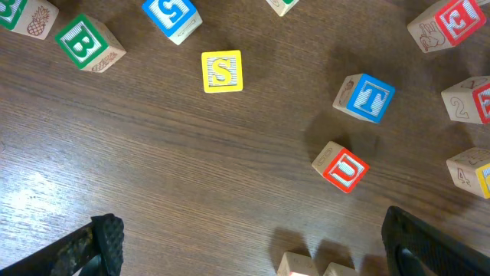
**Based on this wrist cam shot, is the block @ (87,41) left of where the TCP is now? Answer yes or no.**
Yes.

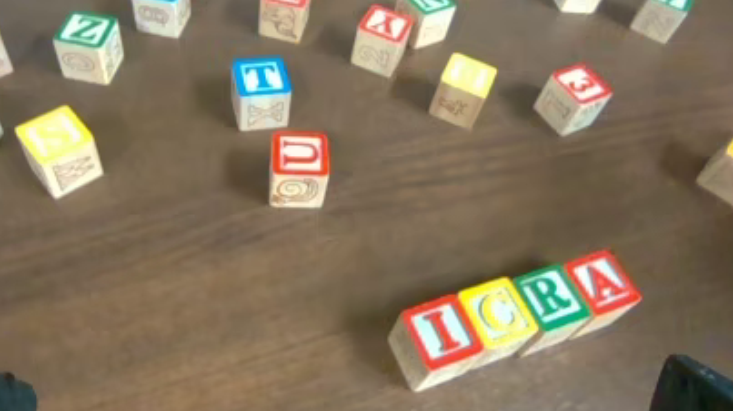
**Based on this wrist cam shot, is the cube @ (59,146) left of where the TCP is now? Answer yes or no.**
Yes.

